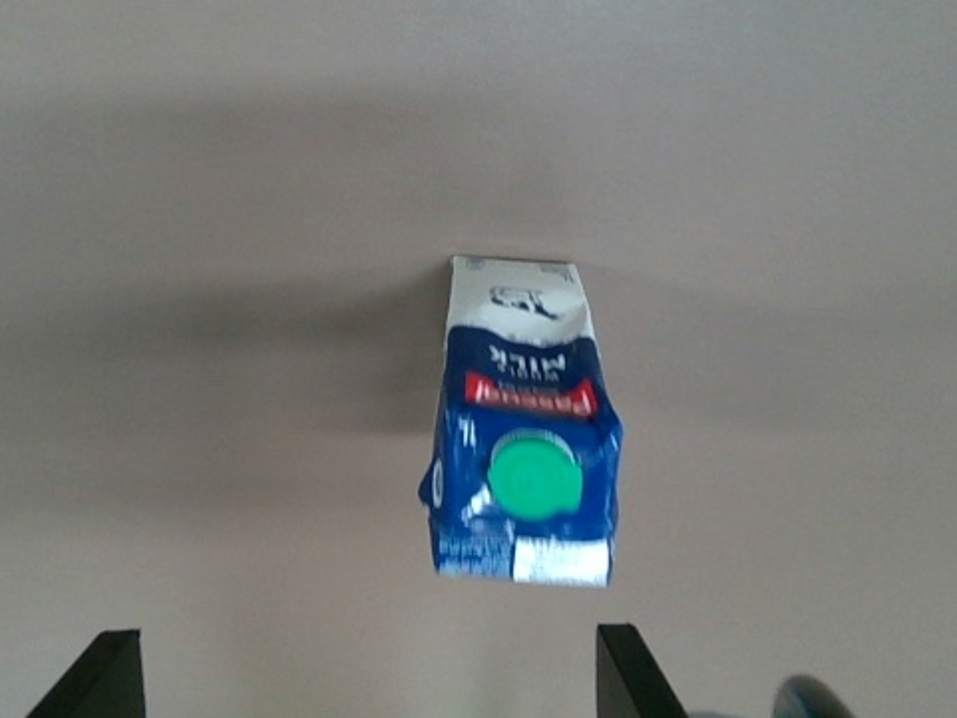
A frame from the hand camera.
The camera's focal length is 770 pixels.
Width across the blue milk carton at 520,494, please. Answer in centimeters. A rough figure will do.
7 centimeters.
